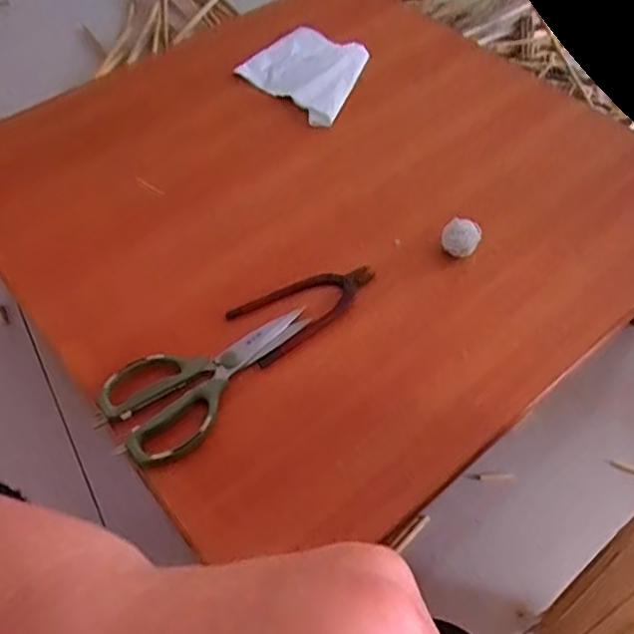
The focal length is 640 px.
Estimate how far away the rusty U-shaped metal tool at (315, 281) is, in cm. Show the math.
Edges: (259, 358), (369, 282)
Physical size across the view ≈ 13.2 cm
Size in the image = √((369 − 259)² + (358 − 282)²) = 134 px
Depth = focal length × physical size / size in the image = 640 × 13.2 / 134 = 63.0 cm
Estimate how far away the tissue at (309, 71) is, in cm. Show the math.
Edges: (241, 63), (332, 125)
Physical size across the view ≈ 14.8 cm
Size in the image = √((332 − 241)² + (125 − 63)²) = 110 px
Depth = focal length × physical size / size in the image = 640 × 14.8 / 110 = 86.1 cm
